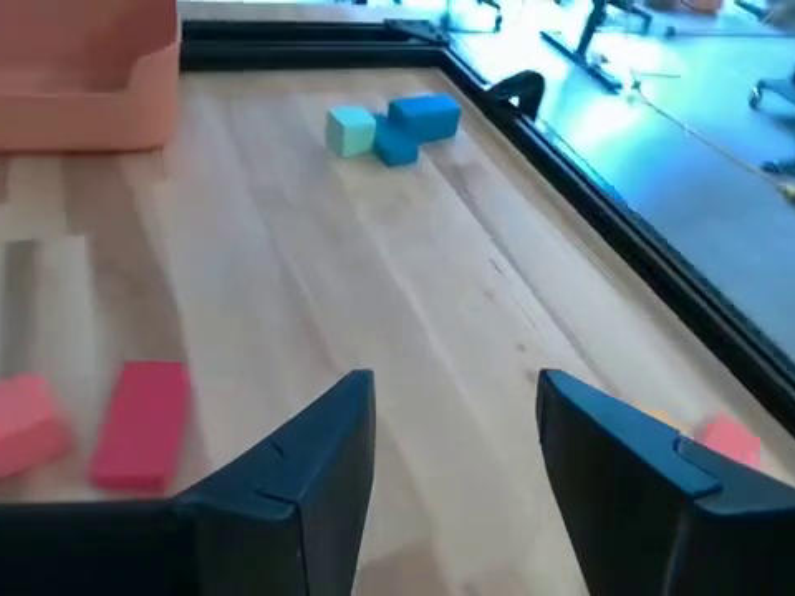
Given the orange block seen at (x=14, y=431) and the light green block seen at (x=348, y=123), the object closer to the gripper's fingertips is the orange block.
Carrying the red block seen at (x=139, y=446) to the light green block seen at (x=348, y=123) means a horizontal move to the right in the frame.
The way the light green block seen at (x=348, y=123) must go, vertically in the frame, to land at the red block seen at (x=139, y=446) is down.
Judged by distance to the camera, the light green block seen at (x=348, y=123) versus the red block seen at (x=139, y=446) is farther.
